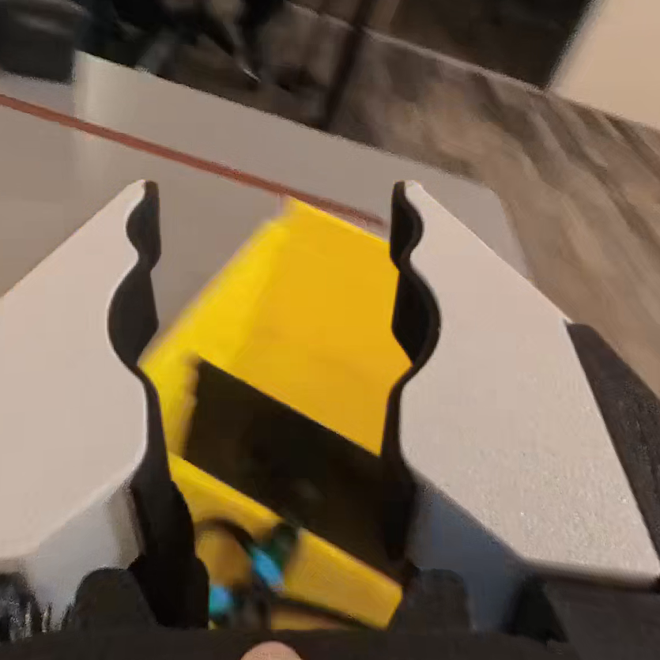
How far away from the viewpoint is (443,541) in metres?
0.07

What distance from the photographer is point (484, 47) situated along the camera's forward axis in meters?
3.86

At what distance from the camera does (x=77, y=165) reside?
526mm

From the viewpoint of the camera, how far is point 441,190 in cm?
73.2

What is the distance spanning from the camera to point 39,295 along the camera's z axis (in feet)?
0.31

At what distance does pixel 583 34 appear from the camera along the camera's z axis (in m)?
3.71

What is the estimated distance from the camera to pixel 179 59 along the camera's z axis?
249.5 cm

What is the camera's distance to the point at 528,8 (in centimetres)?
369.5
